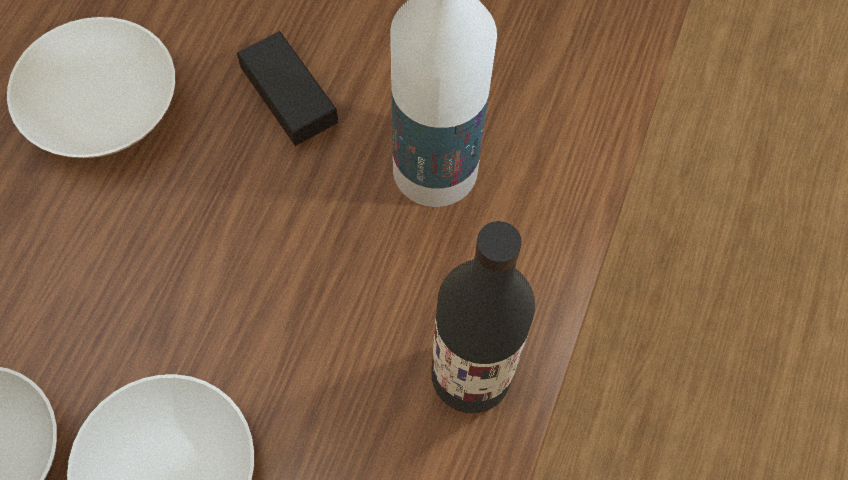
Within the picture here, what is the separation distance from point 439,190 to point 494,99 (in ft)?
0.483

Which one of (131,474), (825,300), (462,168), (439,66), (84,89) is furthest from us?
(825,300)

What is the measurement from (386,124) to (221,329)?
0.277 metres

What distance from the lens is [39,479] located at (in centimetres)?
87.1

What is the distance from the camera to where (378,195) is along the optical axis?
1022 millimetres

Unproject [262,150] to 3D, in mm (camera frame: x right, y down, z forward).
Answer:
(-168, -93, 1041)

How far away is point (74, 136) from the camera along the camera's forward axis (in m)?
1.039

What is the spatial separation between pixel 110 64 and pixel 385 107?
0.299m

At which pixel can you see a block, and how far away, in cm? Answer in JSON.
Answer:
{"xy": [287, 88], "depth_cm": 103.9}

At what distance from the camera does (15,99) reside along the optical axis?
1.020 meters

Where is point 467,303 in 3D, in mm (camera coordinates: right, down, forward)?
(32, 47, 737)

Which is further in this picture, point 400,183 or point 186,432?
point 400,183

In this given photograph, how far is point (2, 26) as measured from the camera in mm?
1100

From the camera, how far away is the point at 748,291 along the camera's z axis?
6.092 feet

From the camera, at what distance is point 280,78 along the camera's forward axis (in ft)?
3.425

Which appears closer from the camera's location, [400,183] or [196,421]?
[196,421]

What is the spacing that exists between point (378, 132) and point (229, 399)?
0.329 m

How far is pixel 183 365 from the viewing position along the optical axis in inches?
37.13
